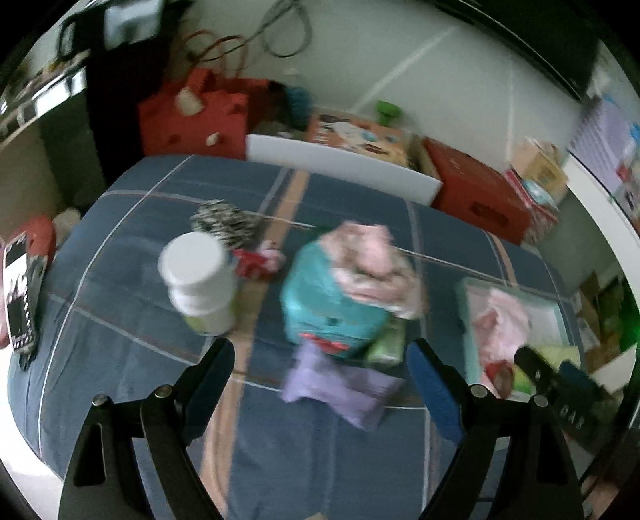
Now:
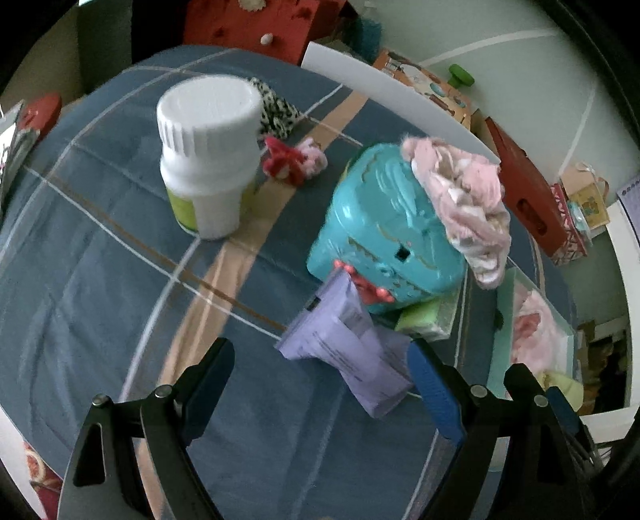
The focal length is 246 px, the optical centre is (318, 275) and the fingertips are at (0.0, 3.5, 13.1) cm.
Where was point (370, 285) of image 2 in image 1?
[326, 342]
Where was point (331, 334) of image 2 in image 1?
[307, 379]
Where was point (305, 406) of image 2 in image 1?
[310, 431]
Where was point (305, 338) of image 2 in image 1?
[295, 386]
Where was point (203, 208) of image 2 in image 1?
[207, 320]
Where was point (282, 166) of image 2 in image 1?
[253, 270]
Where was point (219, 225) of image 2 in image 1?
[221, 327]
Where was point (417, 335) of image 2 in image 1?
[378, 364]
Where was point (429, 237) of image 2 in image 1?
[349, 304]
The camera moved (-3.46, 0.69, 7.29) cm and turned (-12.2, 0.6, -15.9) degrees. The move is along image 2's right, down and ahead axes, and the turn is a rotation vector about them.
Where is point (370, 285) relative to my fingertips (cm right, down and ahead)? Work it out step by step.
Same point in image 1: (326, 342)
Lens distortion: small
With the camera's turn undone = (326, 342) rotated by (12.2, -0.6, 15.9) degrees = (312, 288)
Disparity in x = 312 - 370 = -58 px
Pixels from centre = 312 - 318 = -6 px
Depth = (focal length * move right - pixels from centre * move ahead) / disparity = (246 * (-3.46) - (-6) * 7.29) / (-58) = (-851.16 - (-43.74)) / (-58) = -807.42 / (-58) = 13.9 cm
Right of the camera = (x - centre x) * depth / focal length = (370 - 318) * 13.9 / 246 = 2.9 cm
Down from the camera = (y - centre y) * depth / focal length = (285 - 275) * 13.9 / 246 = 0.6 cm
Offset = (right, down, depth) - fingertips = (2.9, 0.6, 13.9) - (0.0, 3.5, 13.1) = (2.9, -2.9, 0.8) cm
Between the fingers? no
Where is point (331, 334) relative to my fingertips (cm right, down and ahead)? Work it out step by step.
Same point in image 1: (307, 379)
Lens distortion: too large to triangulate
Estimated depth ≈ 12.9 cm
Right of the camera = (x - centre x) * depth / focal length = (331 - 318) * 12.9 / 246 = 0.7 cm
Down from the camera = (y - centre y) * depth / focal length = (334 - 275) * 12.9 / 246 = 3.1 cm
Offset = (right, down, depth) - fingertips = (0.7, 3.1, 12.9) - (0.0, 3.5, 13.1) = (0.7, -0.4, -0.2) cm
Between the fingers? yes
